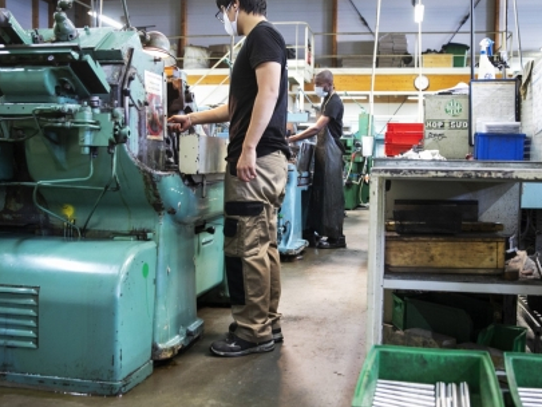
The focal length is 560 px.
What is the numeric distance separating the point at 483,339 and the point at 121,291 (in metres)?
1.38

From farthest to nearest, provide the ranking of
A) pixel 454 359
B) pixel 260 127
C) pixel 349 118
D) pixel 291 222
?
1. pixel 349 118
2. pixel 291 222
3. pixel 260 127
4. pixel 454 359

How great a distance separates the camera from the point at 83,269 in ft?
6.34

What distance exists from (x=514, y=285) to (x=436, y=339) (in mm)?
486

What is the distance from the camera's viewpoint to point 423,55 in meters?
10.3

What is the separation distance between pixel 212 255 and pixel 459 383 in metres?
1.72

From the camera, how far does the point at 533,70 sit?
2439mm

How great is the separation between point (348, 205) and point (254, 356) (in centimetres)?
642

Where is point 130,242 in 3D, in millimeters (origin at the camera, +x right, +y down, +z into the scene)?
(-510, 144, 2064)

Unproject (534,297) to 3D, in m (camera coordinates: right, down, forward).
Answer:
(1.19, 0.42, 2.47)

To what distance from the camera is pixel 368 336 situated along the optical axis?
66.9 inches

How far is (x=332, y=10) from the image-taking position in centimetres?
1272

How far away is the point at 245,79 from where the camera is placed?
2281 mm

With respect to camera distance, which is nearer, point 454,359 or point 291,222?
point 454,359

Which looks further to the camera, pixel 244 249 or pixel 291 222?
pixel 291 222

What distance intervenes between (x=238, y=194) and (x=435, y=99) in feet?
4.67

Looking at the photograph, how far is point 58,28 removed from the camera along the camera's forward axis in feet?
6.96

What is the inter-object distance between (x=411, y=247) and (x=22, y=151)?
157 cm

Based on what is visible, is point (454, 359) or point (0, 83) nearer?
point (454, 359)

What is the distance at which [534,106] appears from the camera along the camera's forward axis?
2.42m

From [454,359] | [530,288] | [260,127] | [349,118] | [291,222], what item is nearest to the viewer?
[454,359]

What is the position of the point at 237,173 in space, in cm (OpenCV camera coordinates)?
(-13, -12, 219)

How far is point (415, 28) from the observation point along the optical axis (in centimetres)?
1242
